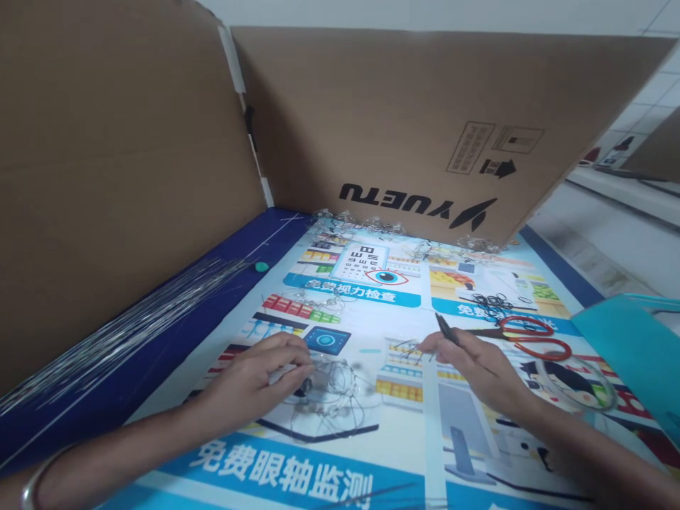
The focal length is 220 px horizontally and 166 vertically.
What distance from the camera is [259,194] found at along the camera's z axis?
0.63 m

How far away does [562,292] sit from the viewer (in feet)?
1.37

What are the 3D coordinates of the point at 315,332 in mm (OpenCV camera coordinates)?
(-34, 149, 329)

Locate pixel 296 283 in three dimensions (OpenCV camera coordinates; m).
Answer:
(-0.076, 0.068, 0.412)

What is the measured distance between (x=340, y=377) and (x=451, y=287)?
284mm

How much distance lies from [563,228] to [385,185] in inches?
24.98

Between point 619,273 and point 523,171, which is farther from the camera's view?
point 619,273

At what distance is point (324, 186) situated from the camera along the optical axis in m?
0.58

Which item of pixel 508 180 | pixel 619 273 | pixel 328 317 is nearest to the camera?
pixel 328 317

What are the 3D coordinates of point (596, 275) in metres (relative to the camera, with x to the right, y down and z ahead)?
(0.625, 0.067, 0.489)

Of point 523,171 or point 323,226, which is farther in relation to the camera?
point 323,226

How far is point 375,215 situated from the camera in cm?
56.2

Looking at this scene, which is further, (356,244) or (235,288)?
(356,244)

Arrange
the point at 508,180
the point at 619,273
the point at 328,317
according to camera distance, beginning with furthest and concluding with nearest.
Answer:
the point at 619,273
the point at 508,180
the point at 328,317

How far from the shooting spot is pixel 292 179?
0.61 m

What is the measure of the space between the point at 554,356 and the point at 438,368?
0.18 metres

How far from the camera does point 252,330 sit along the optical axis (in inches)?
13.05

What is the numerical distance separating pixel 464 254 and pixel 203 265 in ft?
1.82

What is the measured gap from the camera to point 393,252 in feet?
1.68

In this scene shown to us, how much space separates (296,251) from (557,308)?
531mm

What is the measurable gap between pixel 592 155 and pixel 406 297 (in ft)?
3.48

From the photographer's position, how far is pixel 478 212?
474mm

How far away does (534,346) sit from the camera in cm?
30.5
